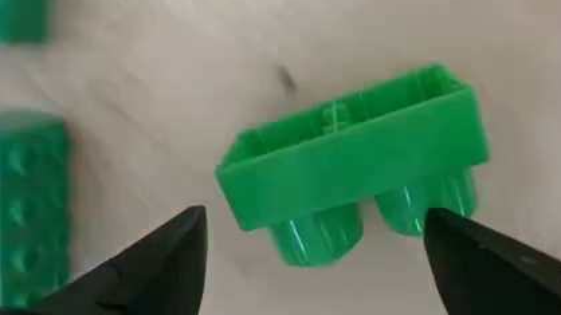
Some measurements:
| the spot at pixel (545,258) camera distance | 0.077 metres. |
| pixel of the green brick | (357,181) |
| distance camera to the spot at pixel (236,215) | 0.111 metres. |
